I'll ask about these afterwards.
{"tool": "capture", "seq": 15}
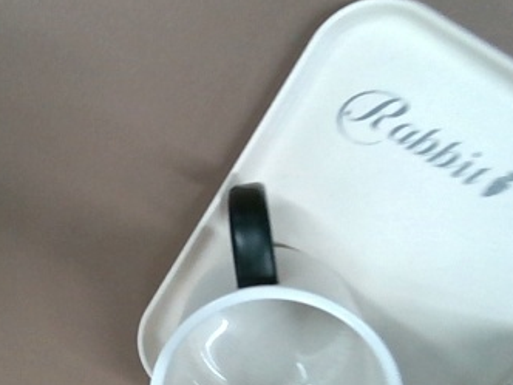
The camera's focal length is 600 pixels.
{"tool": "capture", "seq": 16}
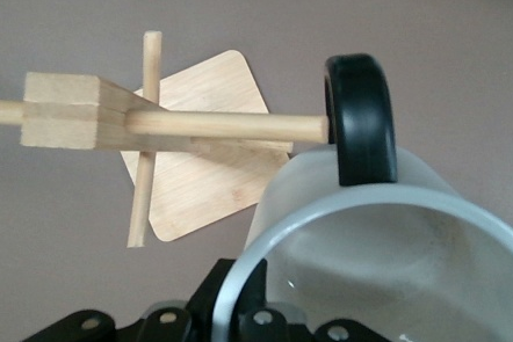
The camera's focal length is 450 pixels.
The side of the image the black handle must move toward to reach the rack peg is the left.
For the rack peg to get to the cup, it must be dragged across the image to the right.
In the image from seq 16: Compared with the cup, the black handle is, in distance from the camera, closer.
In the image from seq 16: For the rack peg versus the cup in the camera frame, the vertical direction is up.
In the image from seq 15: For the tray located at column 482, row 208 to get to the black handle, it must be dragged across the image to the left.
